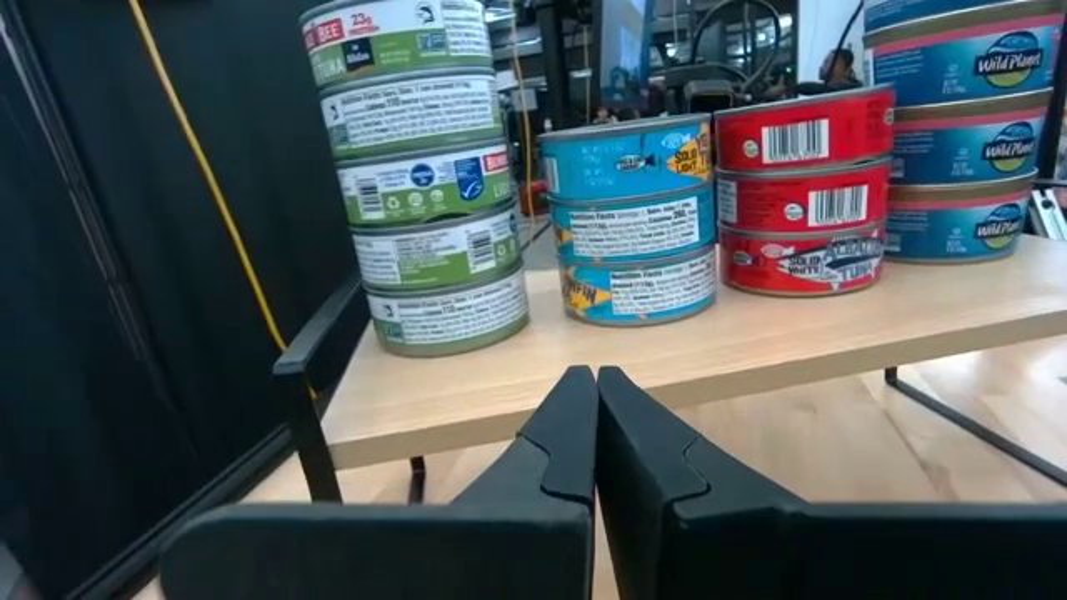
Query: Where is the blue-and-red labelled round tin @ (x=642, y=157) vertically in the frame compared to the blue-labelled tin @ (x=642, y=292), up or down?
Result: up
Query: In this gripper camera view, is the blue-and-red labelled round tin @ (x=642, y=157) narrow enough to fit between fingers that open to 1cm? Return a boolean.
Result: False
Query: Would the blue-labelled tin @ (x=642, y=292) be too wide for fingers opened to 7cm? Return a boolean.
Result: False
